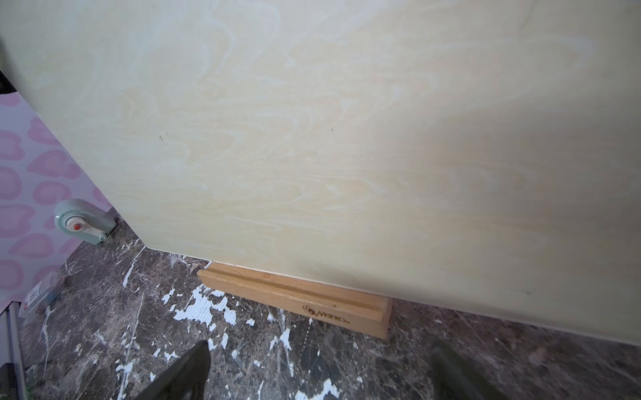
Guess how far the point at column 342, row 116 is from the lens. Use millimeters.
100 millimeters
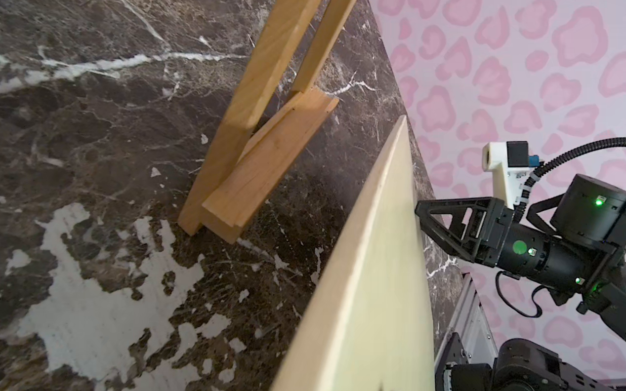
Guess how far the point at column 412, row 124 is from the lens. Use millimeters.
752 millimeters
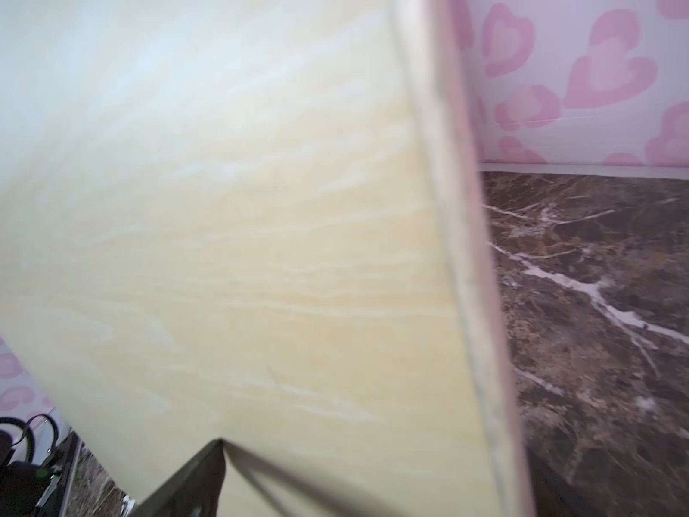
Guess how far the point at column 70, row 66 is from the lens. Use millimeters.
64 millimeters
